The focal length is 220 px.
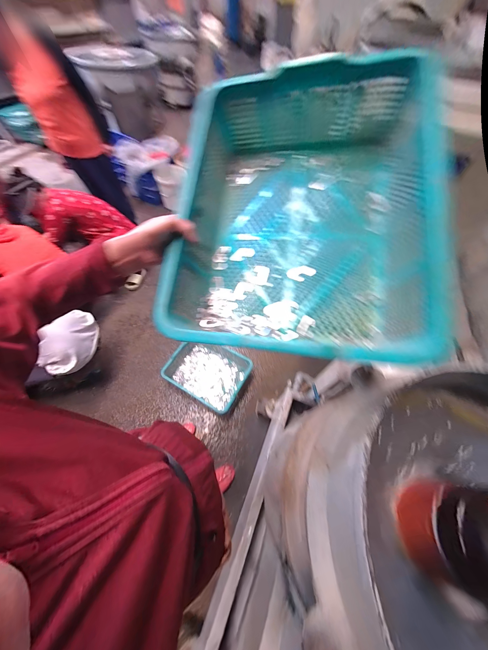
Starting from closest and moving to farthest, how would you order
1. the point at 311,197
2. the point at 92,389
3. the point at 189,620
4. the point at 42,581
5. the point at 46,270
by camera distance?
the point at 42,581
the point at 46,270
the point at 311,197
the point at 189,620
the point at 92,389

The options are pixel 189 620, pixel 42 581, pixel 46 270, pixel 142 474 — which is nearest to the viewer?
pixel 42 581

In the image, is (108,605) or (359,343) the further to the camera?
(359,343)

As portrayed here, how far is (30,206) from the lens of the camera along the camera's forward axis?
1.421 meters

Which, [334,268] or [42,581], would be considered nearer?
[42,581]

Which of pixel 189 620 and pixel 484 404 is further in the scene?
pixel 189 620

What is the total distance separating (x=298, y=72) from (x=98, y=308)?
6.376 ft

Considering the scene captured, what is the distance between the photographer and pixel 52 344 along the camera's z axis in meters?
1.061

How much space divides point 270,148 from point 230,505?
4.773 ft

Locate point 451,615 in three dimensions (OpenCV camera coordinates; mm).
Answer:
(340, 477, 357)

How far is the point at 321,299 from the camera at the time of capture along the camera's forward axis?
1.293ft

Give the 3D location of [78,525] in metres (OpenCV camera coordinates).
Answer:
(-0.133, 0.161, 0.175)

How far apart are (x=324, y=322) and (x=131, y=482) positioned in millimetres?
348

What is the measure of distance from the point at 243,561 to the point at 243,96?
4.305ft

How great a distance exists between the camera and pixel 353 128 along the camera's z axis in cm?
42.3

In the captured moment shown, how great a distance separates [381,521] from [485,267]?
1739 mm

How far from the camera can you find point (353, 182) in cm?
42.6

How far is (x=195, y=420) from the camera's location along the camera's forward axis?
1.320 meters

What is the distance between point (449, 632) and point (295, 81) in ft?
3.086

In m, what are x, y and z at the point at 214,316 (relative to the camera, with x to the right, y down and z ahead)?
(-0.058, -0.017, 0.432)

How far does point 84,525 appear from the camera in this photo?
0.178 meters

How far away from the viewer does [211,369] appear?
4.850 ft

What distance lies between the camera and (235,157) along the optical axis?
49.2cm
